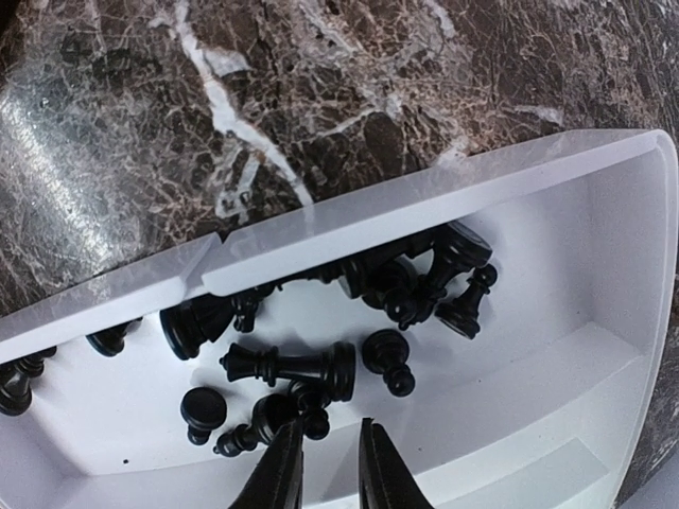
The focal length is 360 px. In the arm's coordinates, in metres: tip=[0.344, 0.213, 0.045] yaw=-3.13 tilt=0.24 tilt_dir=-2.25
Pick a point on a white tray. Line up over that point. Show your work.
White tray: pixel (522, 418)
Spot straight below the gripper: (322, 401)
Error right in the picture ≈ 0.065 m
Error up in the picture ≈ -0.006 m
Picture right, in the arm's axes = (cos(yaw), sin(yaw)) = (cos(-3.13), sin(-3.13)) = (-1.000, -0.012)
Picture up, in the arm's axes = (-sin(yaw), cos(yaw)) = (0.012, -1.000)
Move = error right · picture right + error up · picture up = 0.065 · (-1.000, -0.012) + (-0.006) · (0.012, -1.000) = (-0.065, 0.005) m
New position = tip + move = (0.344, 0.213) + (-0.065, 0.005) = (0.279, 0.218) m
Distance to move = √((-0.065)² + 0.005²) = 0.065 m
Lined up to begin with (within 0.02 m)? 0.065 ≥ 0.02, so no
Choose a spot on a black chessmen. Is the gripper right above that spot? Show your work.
Black chessmen: pixel (385, 350)
Spot straight below the gripper: (322, 401)
Error right in the picture ≈ 0.020 m
Error up in the picture ≈ 0.017 m
Picture right, in the arm's axes = (cos(yaw), sin(yaw)) = (cos(-3.13), sin(-3.13)) = (-1.000, -0.012)
Picture up, in the arm's axes = (-sin(yaw), cos(yaw)) = (0.012, -1.000)
Move = error right · picture right + error up · picture up = 0.020 · (-1.000, -0.012) + 0.017 · (0.012, -1.000) = (-0.020, -0.017) m
New position = tip + move = (0.344, 0.213) + (-0.020, -0.017) = (0.324, 0.196) m
Distance to move = √((-0.020)² + (-0.017)²) = 0.026 m
Lined up (within 0.02 m)? 0.026 ≥ 0.02, so no
